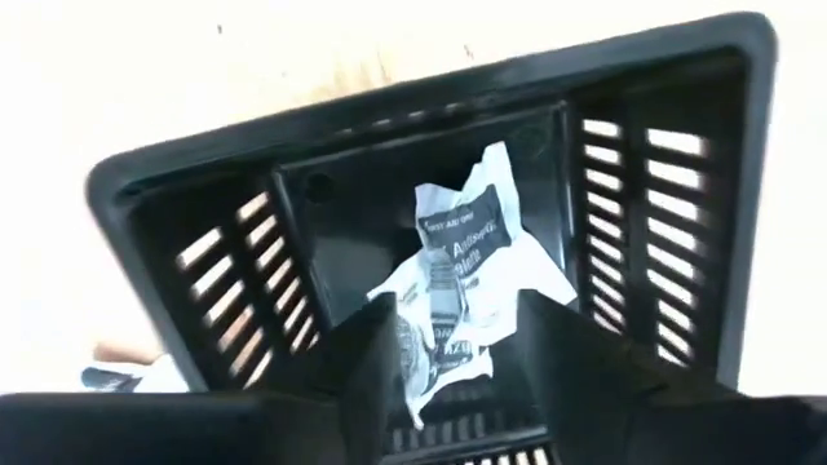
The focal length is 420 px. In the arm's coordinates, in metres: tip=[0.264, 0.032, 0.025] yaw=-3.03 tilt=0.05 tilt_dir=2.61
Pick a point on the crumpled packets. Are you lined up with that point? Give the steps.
Crumpled packets: pixel (446, 328)
Spot straight below the gripper: (449, 274)
Gap right in the picture ≈ 0.000 m
Gap up in the picture ≈ -0.018 m
Picture right, in the arm's axes = (cos(yaw), sin(yaw)) = (cos(-3.03), sin(-3.03)) = (-0.994, -0.111)
Picture up, in the arm's axes = (-sin(yaw), cos(yaw)) = (0.111, -0.994)
Move = gap right * picture right + gap up * picture up = 0.000 * (-0.994, -0.111) + (-0.018) * (0.111, -0.994) = (-0.002, 0.018) m
Target = tip + move = (0.264, 0.032) + (-0.002, 0.018) = (0.262, 0.050) m
Distance to move = sqrt((-0.002)^2 + 0.018^2) = 0.018 m
Lined up (within 0.02 m)? 0.018 < 0.02, so yes
